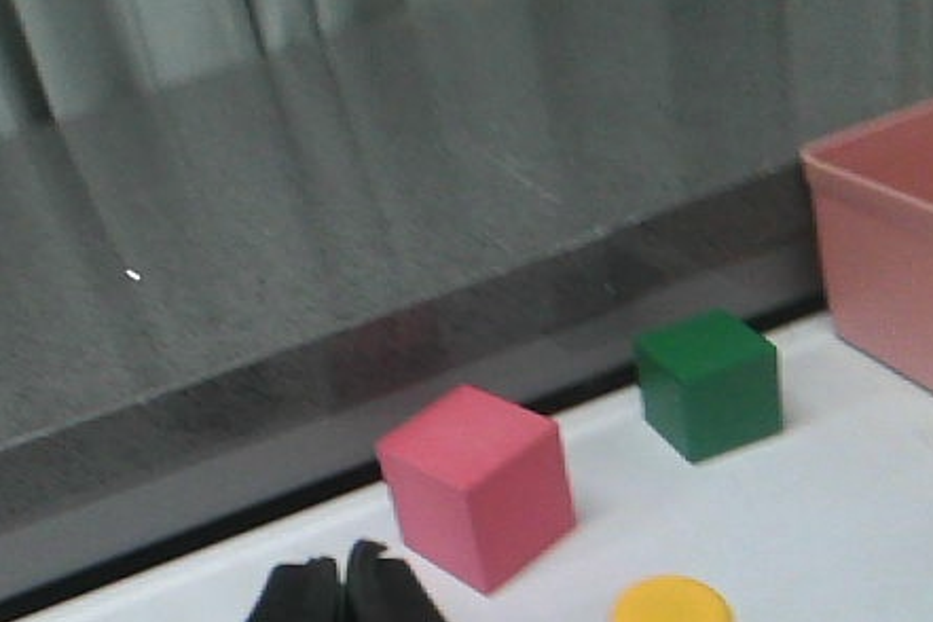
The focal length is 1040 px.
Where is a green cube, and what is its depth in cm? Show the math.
Position in the image: (705, 367)
Edges: (644, 405), (777, 362)
Size in the image = √((777 − 644)² + (405 − 362)²) = 140 px
True size ≈ 6.7 cm
Depth = focal length × true size ÷ size in the image = 1040 × 6.7 ÷ 140 = 49.8 cm
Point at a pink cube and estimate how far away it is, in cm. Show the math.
Position in the image: (474, 472)
Edges: (429, 406), (531, 559)
Size in the image = √((531 − 429)² + (559 − 406)²) = 184 px
True size ≈ 8.5 cm
Depth = focal length × true size ÷ size in the image = 1040 × 8.5 ÷ 184 = 48.0 cm
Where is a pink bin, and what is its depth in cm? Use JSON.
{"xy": [874, 191], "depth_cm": 47.9}
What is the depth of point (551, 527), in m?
0.48
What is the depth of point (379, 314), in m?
0.51
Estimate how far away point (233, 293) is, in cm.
57.8
